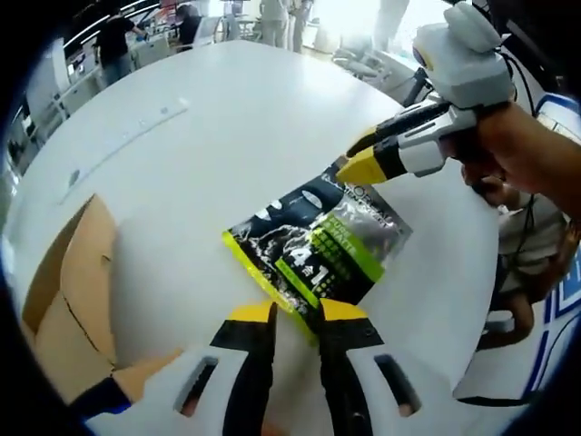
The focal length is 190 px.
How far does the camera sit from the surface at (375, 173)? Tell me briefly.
I'd estimate 141 millimetres.
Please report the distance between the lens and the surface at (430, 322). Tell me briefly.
143 millimetres, roughly.
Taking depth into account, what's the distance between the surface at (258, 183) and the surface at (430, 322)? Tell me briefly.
Roughly 236 millimetres.
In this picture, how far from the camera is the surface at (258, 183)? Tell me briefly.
Estimated at 189 millimetres.
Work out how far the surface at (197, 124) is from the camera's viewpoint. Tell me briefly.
Estimated at 223 millimetres.
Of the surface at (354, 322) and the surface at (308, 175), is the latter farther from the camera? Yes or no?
Yes.
